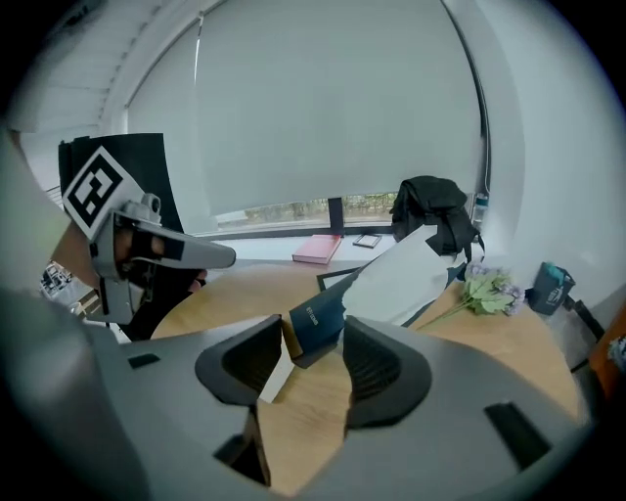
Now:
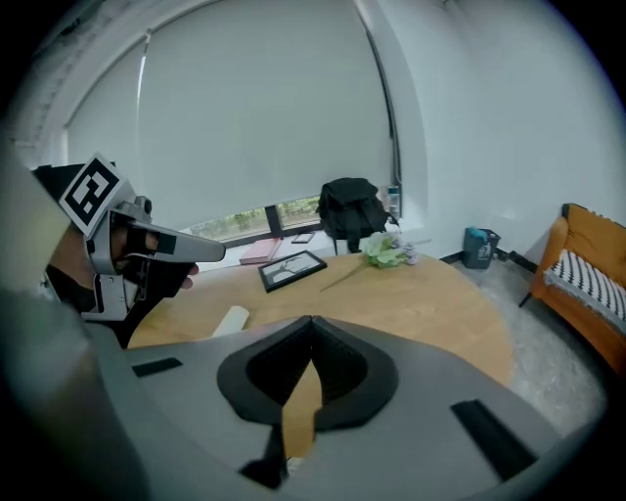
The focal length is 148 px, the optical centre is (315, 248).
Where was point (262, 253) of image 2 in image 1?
[319, 253]
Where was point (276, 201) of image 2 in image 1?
[340, 194]
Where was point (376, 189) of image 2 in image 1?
[465, 197]
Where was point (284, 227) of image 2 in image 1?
[345, 223]
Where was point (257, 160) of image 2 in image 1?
[326, 143]
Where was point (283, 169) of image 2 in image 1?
[355, 156]
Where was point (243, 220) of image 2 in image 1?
[299, 207]
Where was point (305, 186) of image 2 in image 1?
[380, 179]
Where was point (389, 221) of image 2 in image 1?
[475, 240]
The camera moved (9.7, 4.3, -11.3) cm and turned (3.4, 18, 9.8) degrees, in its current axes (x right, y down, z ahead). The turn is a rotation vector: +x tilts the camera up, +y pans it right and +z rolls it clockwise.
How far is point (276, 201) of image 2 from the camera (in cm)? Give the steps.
Match in image 1: (340, 194)
Lens distortion: small
Without the rotation = (340, 194) rotated by (-3.4, -18, -9.8) degrees = (285, 204)
Shift in x = 285 - 276 = 9 px, too small to triangulate
Depth by eye ≈ 84.5 cm
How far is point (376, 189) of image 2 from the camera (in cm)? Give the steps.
Match in image 1: (465, 197)
Lens distortion: too large to triangulate
Depth by eye ≈ 80.0 cm
